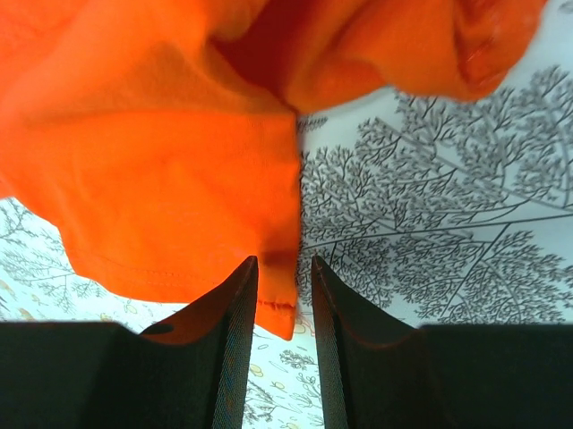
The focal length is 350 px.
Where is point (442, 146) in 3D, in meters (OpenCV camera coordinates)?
(0.048, -0.022, 0.107)

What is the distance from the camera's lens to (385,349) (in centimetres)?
4.3

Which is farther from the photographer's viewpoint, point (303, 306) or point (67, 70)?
point (303, 306)

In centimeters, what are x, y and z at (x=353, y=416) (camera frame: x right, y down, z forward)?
(1.2, 3.7, 6.5)

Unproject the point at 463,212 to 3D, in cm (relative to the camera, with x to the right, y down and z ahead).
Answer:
(5.9, -0.2, 11.7)

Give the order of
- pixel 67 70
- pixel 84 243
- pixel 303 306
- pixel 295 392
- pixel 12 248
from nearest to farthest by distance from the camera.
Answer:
pixel 67 70 < pixel 303 306 < pixel 84 243 < pixel 295 392 < pixel 12 248

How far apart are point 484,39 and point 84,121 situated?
141mm

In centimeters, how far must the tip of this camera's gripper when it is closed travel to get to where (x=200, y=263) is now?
5.1

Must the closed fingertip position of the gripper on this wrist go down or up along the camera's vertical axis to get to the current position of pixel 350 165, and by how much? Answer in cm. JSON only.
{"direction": "up", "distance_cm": 3.8}

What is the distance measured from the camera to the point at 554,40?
0.083m

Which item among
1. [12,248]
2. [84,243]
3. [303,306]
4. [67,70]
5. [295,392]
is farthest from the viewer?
[12,248]

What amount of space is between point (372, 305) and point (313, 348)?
0.371ft

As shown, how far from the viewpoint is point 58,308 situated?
31.0 cm

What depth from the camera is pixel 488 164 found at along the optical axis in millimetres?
105

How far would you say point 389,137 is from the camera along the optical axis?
0.368 ft

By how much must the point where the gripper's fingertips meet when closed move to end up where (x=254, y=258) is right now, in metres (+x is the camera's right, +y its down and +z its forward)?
(-0.012, -0.003, -0.007)

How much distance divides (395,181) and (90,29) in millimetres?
107

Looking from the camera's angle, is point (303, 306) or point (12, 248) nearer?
point (303, 306)

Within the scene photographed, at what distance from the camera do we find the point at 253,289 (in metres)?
0.128

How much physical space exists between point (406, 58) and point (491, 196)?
0.058 meters

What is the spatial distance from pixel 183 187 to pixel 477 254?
0.384ft

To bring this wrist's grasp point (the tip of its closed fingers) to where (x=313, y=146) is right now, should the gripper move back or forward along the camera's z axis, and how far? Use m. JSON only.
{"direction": "back", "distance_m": 0.025}

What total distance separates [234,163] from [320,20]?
0.219ft

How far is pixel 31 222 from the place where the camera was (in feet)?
0.779

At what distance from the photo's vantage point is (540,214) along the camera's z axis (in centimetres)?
10.7

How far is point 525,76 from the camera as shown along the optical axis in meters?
0.089

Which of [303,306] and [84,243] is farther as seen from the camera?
[84,243]
